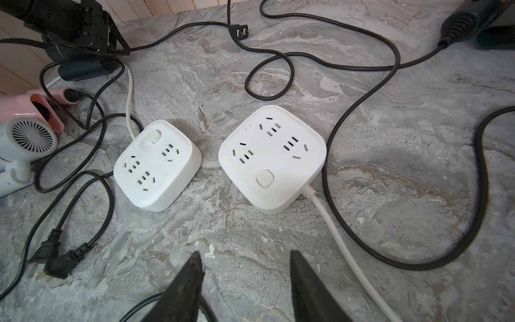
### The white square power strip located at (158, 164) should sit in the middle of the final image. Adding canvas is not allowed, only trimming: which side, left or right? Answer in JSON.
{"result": "right"}

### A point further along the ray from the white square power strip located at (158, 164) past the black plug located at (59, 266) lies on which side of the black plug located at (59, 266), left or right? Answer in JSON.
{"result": "left"}

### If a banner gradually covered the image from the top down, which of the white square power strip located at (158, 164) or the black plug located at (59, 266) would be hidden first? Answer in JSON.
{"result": "the white square power strip"}

